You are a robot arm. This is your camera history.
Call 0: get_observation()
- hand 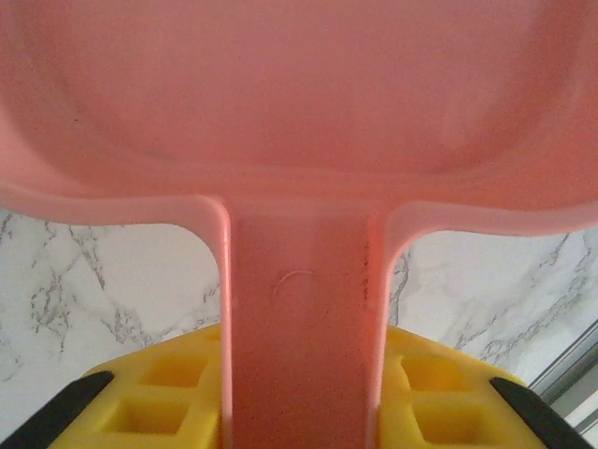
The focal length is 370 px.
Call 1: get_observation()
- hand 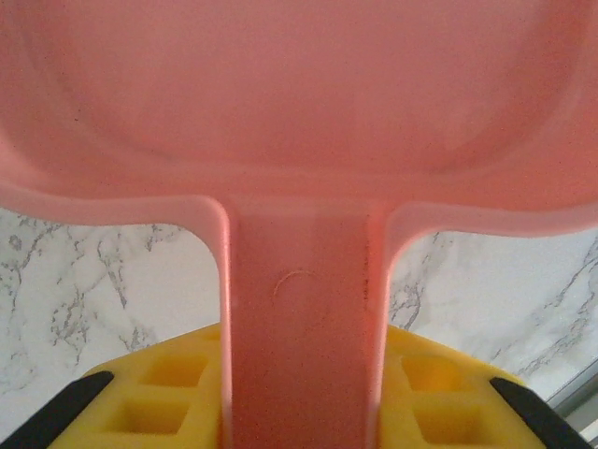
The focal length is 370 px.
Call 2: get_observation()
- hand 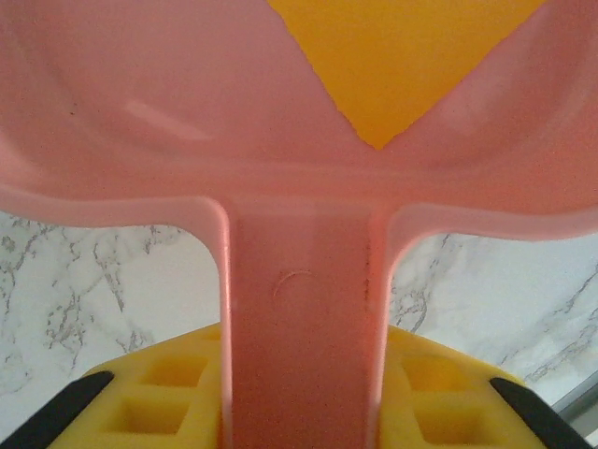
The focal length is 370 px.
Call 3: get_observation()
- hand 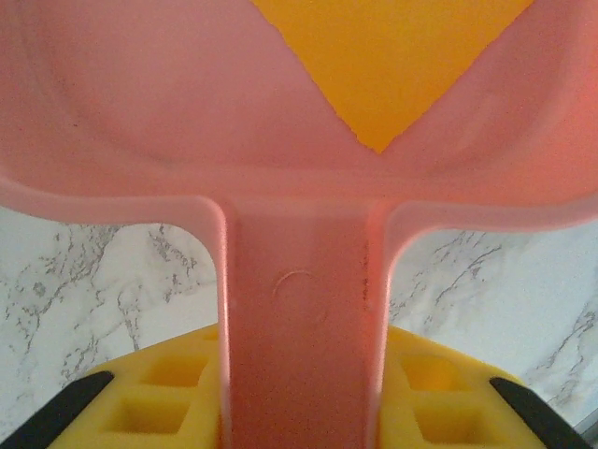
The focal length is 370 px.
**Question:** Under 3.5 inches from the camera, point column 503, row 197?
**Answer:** yep

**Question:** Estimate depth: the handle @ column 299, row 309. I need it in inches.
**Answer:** 2.3

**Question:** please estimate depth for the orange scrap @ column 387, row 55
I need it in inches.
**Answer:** 3.5

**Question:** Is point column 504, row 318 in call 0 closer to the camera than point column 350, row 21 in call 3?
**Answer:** nope

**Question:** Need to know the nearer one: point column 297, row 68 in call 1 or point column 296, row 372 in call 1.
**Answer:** point column 296, row 372 in call 1

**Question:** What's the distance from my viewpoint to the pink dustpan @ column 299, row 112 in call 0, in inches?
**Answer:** 3.6

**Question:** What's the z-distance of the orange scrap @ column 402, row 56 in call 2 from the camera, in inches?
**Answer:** 3.5

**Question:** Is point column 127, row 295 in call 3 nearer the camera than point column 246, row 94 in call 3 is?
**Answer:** nope

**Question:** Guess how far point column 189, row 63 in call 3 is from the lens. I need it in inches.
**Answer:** 3.4

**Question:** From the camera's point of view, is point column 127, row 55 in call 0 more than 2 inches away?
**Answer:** yep

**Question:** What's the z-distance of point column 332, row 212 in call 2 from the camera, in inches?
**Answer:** 2.2

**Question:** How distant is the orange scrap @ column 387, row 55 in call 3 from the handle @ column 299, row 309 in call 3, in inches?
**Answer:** 2.6

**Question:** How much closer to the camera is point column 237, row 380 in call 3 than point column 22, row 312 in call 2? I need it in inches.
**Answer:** 2.8

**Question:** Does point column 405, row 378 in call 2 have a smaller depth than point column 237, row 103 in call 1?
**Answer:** yep

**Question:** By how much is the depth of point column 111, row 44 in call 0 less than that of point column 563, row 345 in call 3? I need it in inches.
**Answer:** 2.6

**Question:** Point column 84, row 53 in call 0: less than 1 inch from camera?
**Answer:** nope

